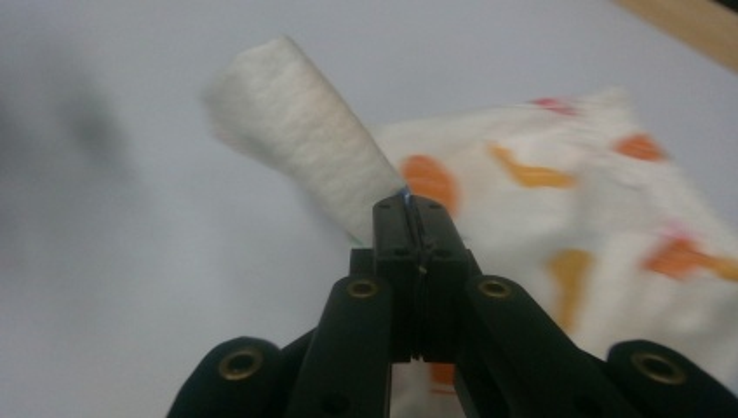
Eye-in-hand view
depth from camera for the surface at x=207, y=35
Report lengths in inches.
8.9 in

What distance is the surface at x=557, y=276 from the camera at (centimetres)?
14.4 cm

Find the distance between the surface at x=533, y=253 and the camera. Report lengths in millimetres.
153 mm

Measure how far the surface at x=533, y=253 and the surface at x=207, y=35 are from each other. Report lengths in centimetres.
21.8 cm

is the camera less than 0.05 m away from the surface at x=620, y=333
nope

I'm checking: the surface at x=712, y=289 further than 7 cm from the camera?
yep

